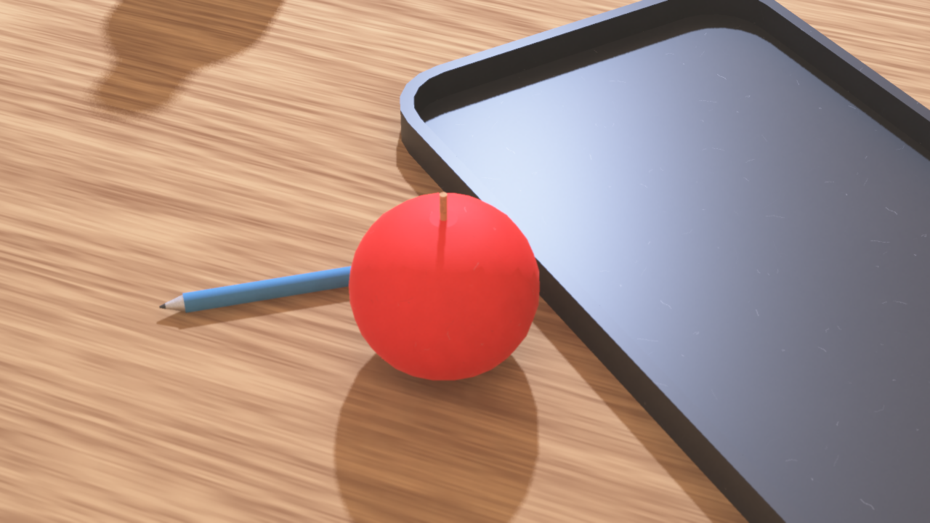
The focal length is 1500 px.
Question: What's the camera depth reading for point [848, 121] in cm? Answer in a sentence.
Answer: It's about 64.0 cm away.

Question: what depth is point [770, 131] at
Give it in cm. Tell me briefly.
Answer: 63.4 cm from the camera.

Question: Checking: how far is point [514, 140] from my camera right now in cm? Answer in a sentence.
Answer: It's 63.0 cm away.

Question: how far is the pen at [260, 290] from point [514, 140] in real life
Give it in cm. Answer in a sentence.
Answer: I get 13.7 cm.

Question: I want the depth gap: how far behind point [854, 365] is point [724, 104] in cm? Tell me briefly.
Answer: Close to 12.2 cm.

Question: Depth of the pen at [260, 290] from the viewer in cm? Tell me briefly.
Answer: 55.4 cm, roughly.

